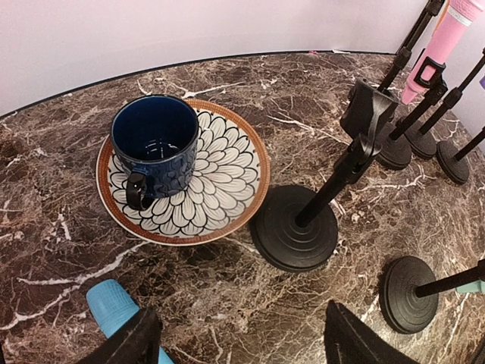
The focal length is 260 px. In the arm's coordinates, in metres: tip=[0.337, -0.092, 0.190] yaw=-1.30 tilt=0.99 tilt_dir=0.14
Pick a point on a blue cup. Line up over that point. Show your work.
Blue cup: pixel (155, 129)
Spot straight below the gripper: (210, 325)
Error right in the image ≈ -0.075 m
Error up in the image ≈ 0.204 m
Image right, in the arm's axes = (cos(yaw), sin(yaw)) = (cos(-1.30), sin(-1.30)) = (0.267, -0.964)
Image up, in the arm's axes = (-sin(yaw), cos(yaw)) = (0.964, 0.267)
Move = error right · image right + error up · image up = -0.075 · (0.267, -0.964) + 0.204 · (0.964, 0.267) = (0.177, 0.127) m
Goal = tip + move = (0.337, -0.092) + (0.177, 0.127) = (0.514, 0.035) m
Length of the move = √(0.177² + 0.127²) = 0.218 m
Already lined up (within 0.02 m)? 0.218 ≥ 0.02, so no
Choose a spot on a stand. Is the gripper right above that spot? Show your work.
Stand: pixel (410, 286)
Spot straight below the gripper: (210, 325)
Error right in the image ≈ 0.261 m
Error up in the image ≈ 0.023 m
Image right, in the arm's axes = (cos(yaw), sin(yaw)) = (cos(-1.30), sin(-1.30)) = (0.267, -0.964)
Image up, in the arm's axes = (-sin(yaw), cos(yaw)) = (0.964, 0.267)
Move = error right · image right + error up · image up = 0.261 · (0.267, -0.964) + 0.023 · (0.964, 0.267) = (0.092, -0.245) m
Goal = tip + move = (0.337, -0.092) + (0.092, -0.245) = (0.429, -0.337) m
Length of the move = √(0.092² + (-0.245)²) = 0.262 m
Lined up (within 0.02 m)? 0.262 ≥ 0.02, so no
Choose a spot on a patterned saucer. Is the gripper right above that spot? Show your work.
Patterned saucer: pixel (226, 191)
Spot straight below the gripper: (210, 325)
Error right in the image ≈ 0.014 m
Error up in the image ≈ 0.156 m
Image right, in the arm's axes = (cos(yaw), sin(yaw)) = (cos(-1.30), sin(-1.30)) = (0.267, -0.964)
Image up, in the arm's axes = (-sin(yaw), cos(yaw)) = (0.964, 0.267)
Move = error right · image right + error up · image up = 0.014 · (0.267, -0.964) + 0.156 · (0.964, 0.267) = (0.154, 0.028) m
Goal = tip + move = (0.337, -0.092) + (0.154, 0.028) = (0.491, -0.064) m
Length of the move = √(0.154² + 0.028²) = 0.157 m
Lined up (within 0.02 m)? 0.157 ≥ 0.02, so no
